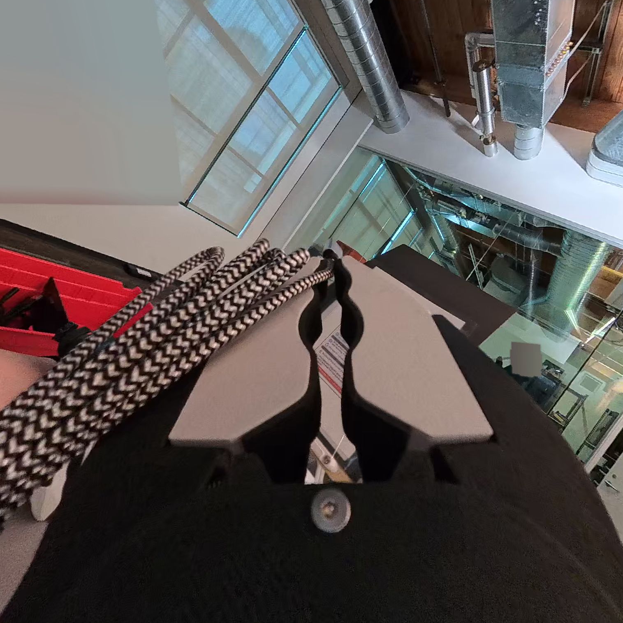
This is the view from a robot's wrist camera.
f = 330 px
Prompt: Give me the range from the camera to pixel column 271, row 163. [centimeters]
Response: Close to 351.8 cm.

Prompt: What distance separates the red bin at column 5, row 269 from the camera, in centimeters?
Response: Maybe 54.3 cm.

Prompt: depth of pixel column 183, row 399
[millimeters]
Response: Somewhere near 76 mm.

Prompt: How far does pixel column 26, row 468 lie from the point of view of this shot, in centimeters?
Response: Pixel column 26, row 468 sits about 7.0 cm away.

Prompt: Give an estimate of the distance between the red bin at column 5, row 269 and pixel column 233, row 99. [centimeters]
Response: 302.1 cm or so.

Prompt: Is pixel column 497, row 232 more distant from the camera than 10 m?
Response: nope

